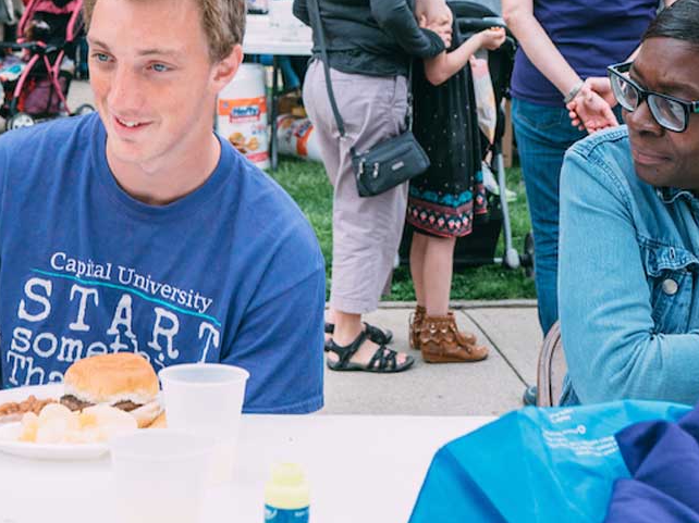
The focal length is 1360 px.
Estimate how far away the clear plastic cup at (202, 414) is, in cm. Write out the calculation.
Opposite edges: (212, 363), (212, 483)
Real size ≈ 17.2 cm
Size in the image = 483 − 363 = 120 px
Depth = focal length × real size ÷ size in the image = 1360 × 17.2 ÷ 120 = 194.9 cm
